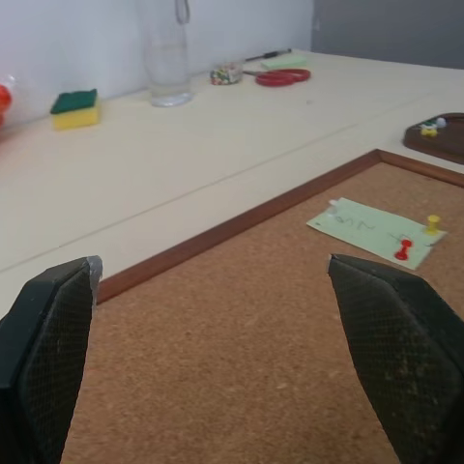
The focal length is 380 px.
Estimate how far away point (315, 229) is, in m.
0.274
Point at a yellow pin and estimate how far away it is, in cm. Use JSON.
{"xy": [432, 219], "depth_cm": 25.1}
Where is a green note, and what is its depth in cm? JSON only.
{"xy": [377, 231], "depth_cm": 26.3}
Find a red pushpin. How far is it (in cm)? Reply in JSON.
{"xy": [402, 255], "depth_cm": 23.7}
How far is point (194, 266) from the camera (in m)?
0.259
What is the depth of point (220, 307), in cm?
22.3
